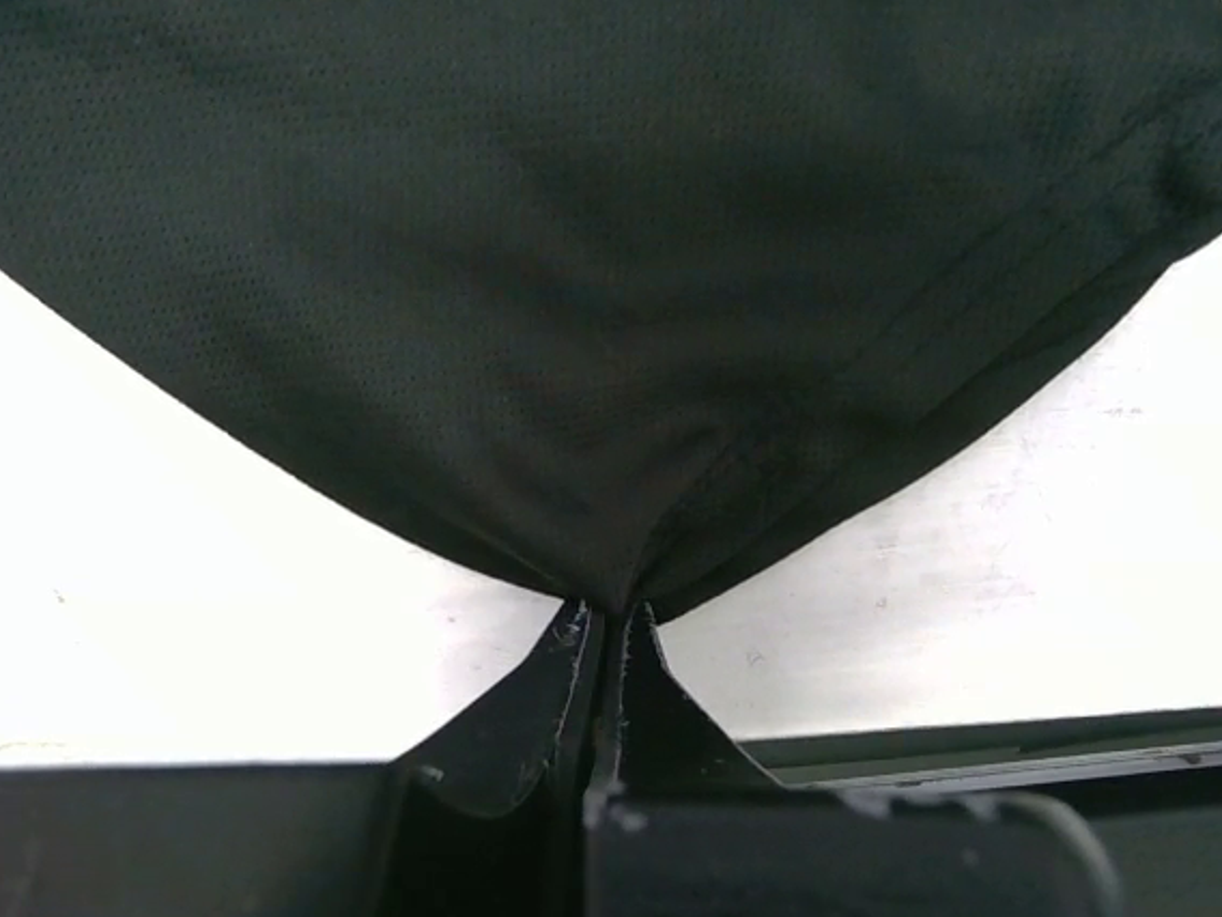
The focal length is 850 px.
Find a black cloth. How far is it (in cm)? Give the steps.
Location: (605, 289)
Opposite edges: (50, 304), (1130, 304)
Size in pixels = 1130 - 50 = 1080 px
Actual size ≈ 16.1 cm
Depth = focal length · actual size / size in pixels = 850 · 16.1 / 1080 = 12.7 cm
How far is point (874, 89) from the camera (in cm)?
11.6
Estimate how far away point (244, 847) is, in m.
0.032
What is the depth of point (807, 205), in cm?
12.3
